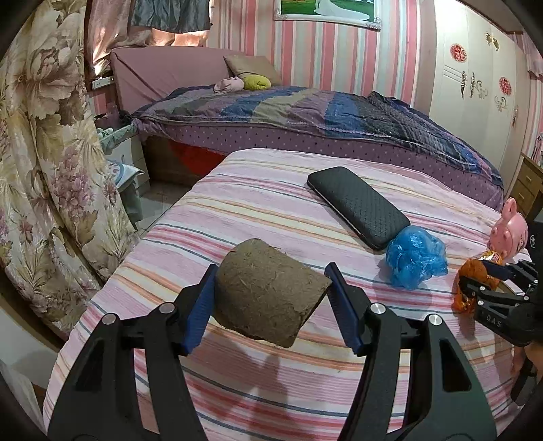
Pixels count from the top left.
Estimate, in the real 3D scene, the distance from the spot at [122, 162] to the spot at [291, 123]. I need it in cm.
95.3 centimeters
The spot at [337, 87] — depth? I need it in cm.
214.7 centimeters
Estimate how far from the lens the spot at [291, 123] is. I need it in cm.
76.2 centimeters
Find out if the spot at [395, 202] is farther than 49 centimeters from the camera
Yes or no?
No
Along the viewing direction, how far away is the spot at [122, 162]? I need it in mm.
953 millimeters
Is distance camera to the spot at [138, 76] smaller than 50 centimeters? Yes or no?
No
